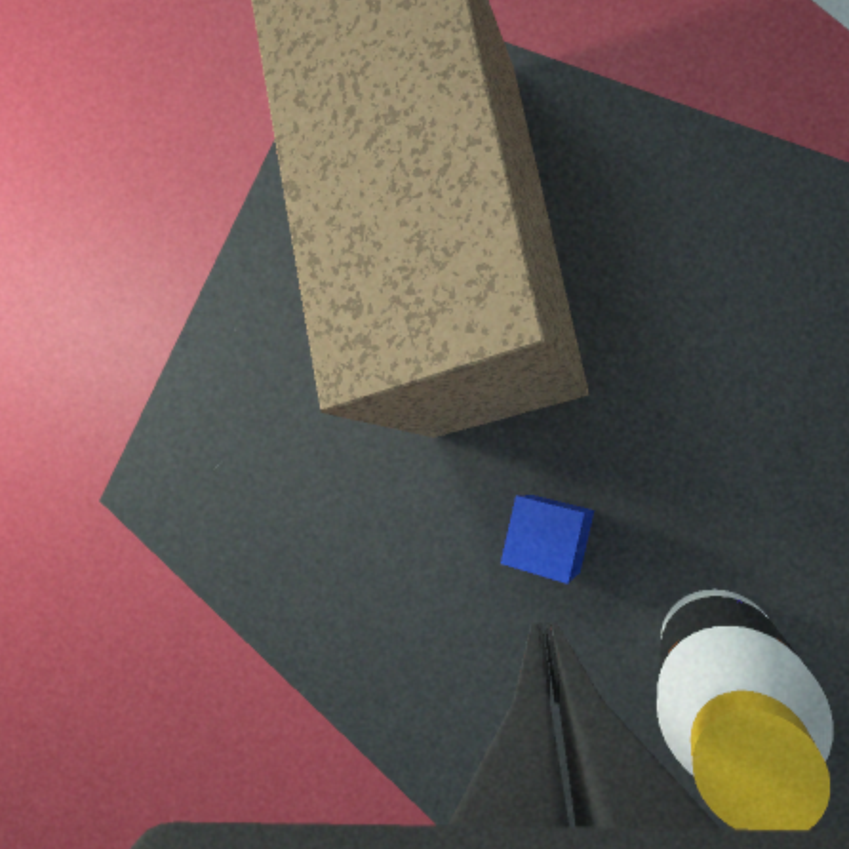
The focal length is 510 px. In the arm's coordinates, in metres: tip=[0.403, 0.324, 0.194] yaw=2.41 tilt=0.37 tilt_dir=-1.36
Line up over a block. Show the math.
Block: at (547, 537)
Where the gripper would land: (596, 572)
Error right in the picture ≈ -0.017 m
Error up in the picture ≈ 0.019 m
Picture right, in the arm's axes = (cos(yaw), sin(yaw)) = (cos(2.41), sin(2.41)) = (-0.744, 0.668)
Picture up, in the arm's axes = (-sin(yaw), cos(yaw)) = (-0.668, -0.744)
Move = error right × picture right + error up × picture up = -0.017 × (-0.744, 0.668) + 0.019 × (-0.668, -0.744) = (0.000, -0.025) m
Target = tip + move = (0.403, 0.324) + (0.000, -0.025) = (0.403, 0.299) m
Length of the move = √(0.000² + (-0.025)²) = 0.025 m
Lined up before moving (within 0.02 m)? 0.025 ≥ 0.02, so no
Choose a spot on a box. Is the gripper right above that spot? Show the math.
Box: at (412, 187)
Where the gripper would land: (596, 572)
Error right in the picture ≈ -0.050 m
Error up in the picture ≈ 0.145 m
Picture right, in the arm's axes = (cos(yaw), sin(yaw)) = (cos(2.41), sin(2.41)) = (-0.744, 0.668)
Picture up, in the arm's axes = (-sin(yaw), cos(yaw)) = (-0.668, -0.744)
Move = error right × picture right + error up × picture up = -0.050 × (-0.744, 0.668) + 0.145 × (-0.668, -0.744) = (-0.060, -0.141) m
Target = tip + move = (0.403, 0.324) + (-0.060, -0.141) = (0.343, 0.183) m
Length of the move = √((-0.060)² + (-0.141)²) = 0.153 m
Lined up (within 0.02 m)? 0.153 ≥ 0.02, so no
